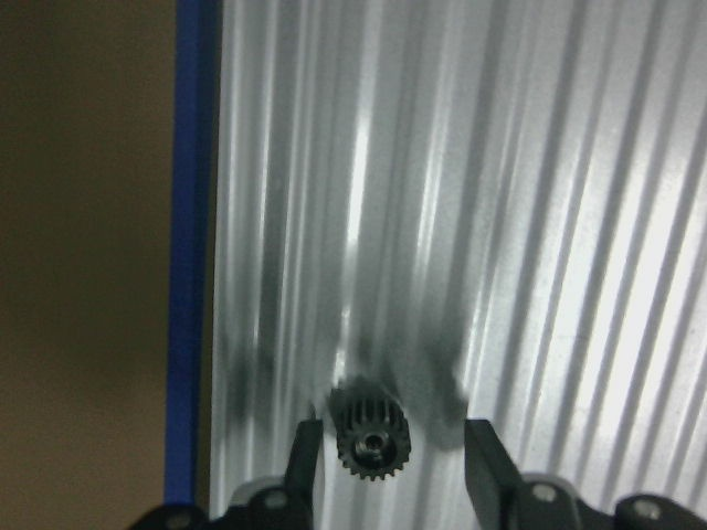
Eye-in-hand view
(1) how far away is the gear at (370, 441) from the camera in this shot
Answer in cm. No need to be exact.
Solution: ~16 cm.
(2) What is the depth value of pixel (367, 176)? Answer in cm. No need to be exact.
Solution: ~14 cm.
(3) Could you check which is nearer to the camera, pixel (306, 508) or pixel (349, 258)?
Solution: Pixel (306, 508).
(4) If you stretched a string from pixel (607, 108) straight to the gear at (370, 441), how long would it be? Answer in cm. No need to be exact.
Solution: ~12 cm.
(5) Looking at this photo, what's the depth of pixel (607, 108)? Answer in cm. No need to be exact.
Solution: ~14 cm.
